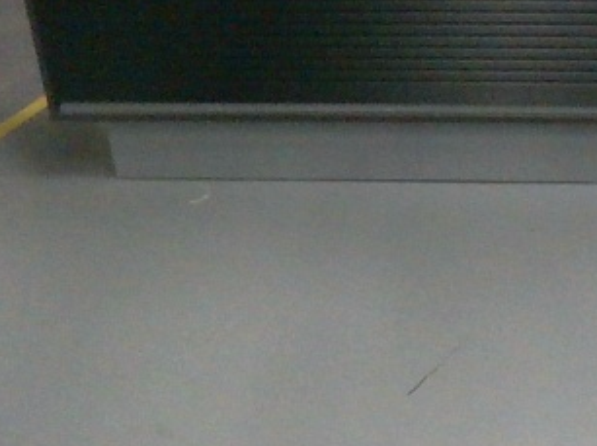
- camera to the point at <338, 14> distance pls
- 1.52 m
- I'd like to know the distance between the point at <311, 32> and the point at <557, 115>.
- 0.50 m
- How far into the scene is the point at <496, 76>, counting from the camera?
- 1.52 m
